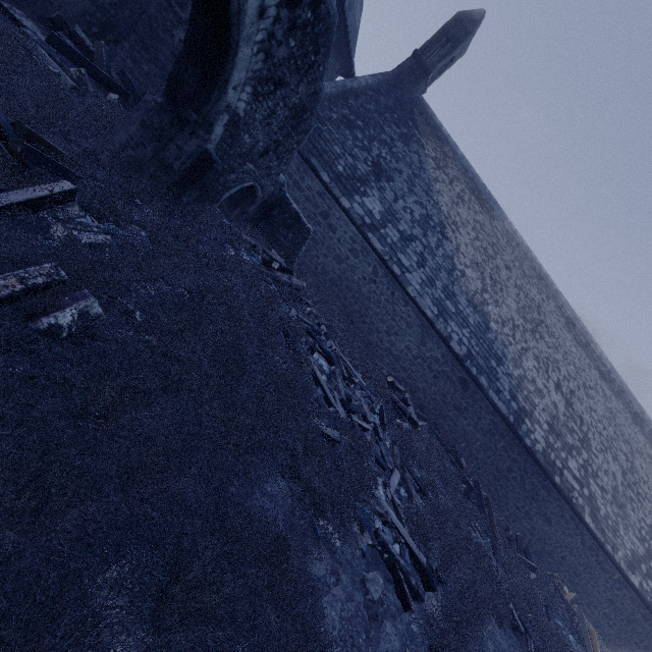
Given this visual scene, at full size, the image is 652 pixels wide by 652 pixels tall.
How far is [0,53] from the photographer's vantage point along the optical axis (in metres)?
4.52

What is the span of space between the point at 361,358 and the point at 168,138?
766 cm

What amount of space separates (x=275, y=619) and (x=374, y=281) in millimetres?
10720

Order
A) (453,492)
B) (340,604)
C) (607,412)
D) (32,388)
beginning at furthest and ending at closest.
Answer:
(607,412)
(453,492)
(340,604)
(32,388)

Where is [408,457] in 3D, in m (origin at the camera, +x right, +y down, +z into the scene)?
(2.05, 3.30, 8.15)

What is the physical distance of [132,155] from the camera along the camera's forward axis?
5.40 metres

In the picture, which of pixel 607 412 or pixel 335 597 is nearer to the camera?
pixel 335 597

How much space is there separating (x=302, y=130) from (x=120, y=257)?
543 cm

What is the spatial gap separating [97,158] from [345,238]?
835cm

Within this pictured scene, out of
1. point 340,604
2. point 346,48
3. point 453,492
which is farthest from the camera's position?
point 346,48

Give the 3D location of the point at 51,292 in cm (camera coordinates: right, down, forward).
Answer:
(-238, -29, 282)

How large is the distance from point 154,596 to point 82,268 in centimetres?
295

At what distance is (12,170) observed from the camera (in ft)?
10.5

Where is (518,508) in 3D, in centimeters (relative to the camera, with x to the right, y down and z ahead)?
(799, 761, 1356)

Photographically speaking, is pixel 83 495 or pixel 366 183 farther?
pixel 366 183

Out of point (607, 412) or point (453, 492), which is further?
point (607, 412)

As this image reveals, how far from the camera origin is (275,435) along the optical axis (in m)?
4.36

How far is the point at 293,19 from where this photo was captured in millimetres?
4789

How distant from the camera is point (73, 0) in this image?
6715 millimetres

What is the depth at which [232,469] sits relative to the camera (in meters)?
3.52

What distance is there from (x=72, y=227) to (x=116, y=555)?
10.6 feet

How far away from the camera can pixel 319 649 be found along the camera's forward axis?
258 centimetres

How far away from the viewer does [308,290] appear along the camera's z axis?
10398mm
